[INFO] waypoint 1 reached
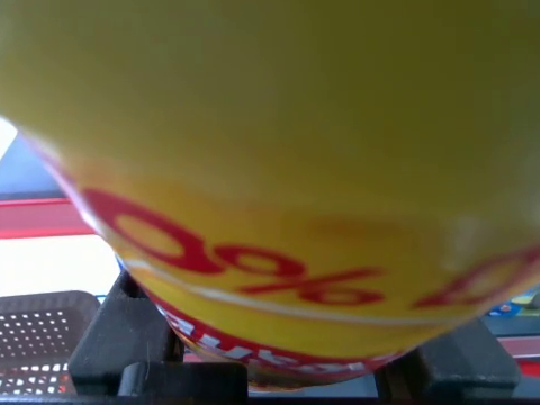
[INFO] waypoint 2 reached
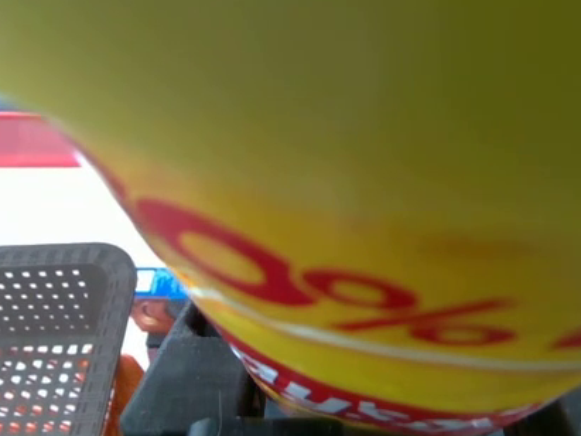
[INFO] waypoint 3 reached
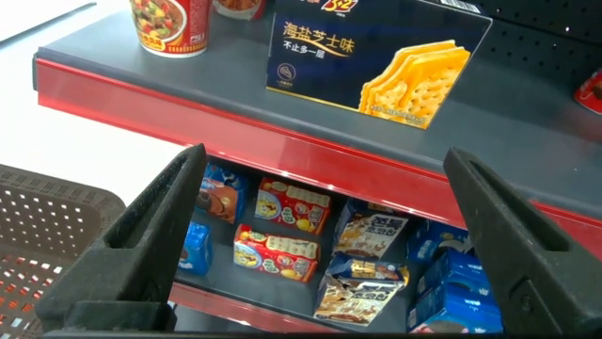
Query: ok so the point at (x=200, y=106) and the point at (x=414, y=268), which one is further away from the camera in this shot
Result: The point at (x=414, y=268).
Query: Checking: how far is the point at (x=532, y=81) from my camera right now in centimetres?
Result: Approximately 42.7 cm.
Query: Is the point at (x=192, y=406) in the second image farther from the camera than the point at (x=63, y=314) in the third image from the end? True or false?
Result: False.
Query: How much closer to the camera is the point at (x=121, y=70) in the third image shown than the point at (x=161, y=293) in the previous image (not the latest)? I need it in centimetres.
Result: 30.6 cm.
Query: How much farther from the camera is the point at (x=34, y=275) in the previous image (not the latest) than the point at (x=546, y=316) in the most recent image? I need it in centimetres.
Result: 23.2 cm.
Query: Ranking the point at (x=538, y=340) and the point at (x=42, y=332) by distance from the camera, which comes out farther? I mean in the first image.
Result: The point at (x=538, y=340).
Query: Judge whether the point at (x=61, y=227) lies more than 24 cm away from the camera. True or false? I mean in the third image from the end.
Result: True.
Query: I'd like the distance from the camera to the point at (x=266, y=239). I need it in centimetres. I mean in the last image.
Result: Approximately 51.2 cm.
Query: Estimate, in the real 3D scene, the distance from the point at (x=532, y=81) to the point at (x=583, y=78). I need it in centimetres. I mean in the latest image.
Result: Approximately 8.2 cm.
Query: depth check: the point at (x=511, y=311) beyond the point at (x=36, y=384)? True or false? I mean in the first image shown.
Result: True.
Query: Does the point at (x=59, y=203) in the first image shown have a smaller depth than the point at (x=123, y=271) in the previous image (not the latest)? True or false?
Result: False.
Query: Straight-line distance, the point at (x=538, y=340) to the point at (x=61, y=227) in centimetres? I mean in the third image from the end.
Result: Approximately 66.1 cm.
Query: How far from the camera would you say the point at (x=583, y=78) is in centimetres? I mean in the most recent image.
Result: Approximately 44.1 cm.
